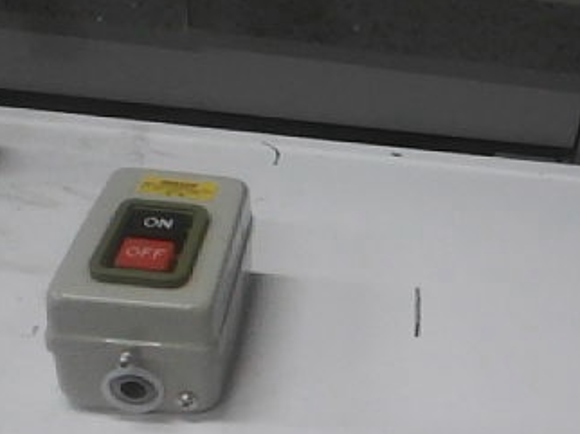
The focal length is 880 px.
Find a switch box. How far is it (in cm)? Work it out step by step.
Position in the image: (148, 289)
Edge pixels: (51, 282), (241, 303)
Apparent size = sqrt((241 - 51)**2 + (303 - 282)**2) = 191 px
Actual size ~ 6.8 cm
Depth = focal length * actual size / apparent size = 880 * 6.8 / 191 = 31.3 cm
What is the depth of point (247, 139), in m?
0.511
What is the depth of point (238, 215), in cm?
34.9
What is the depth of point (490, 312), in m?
0.402
